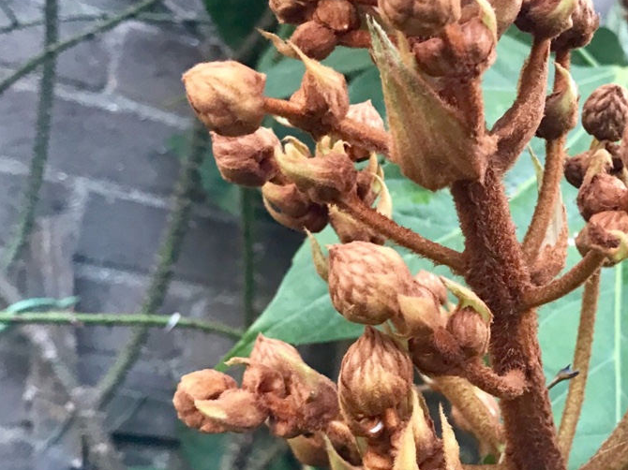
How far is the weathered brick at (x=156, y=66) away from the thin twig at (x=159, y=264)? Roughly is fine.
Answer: Straight line: 17 cm.
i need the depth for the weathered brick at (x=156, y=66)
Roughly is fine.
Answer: Roughly 87 cm.
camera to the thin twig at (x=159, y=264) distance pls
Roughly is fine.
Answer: 77 cm, roughly.
